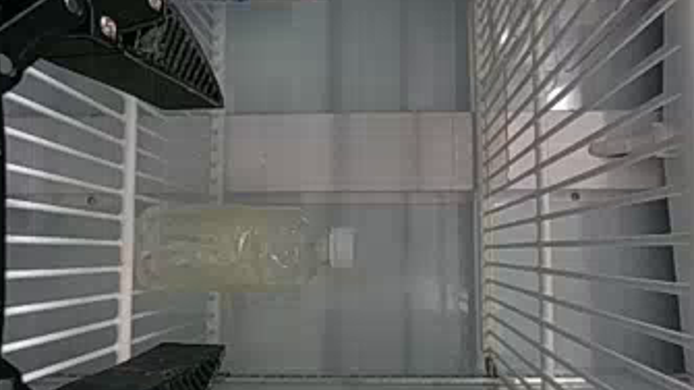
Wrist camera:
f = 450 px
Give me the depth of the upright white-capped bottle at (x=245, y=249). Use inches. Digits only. 12.2
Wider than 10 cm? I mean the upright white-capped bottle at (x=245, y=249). No
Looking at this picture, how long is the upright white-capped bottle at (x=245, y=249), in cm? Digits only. 14.7
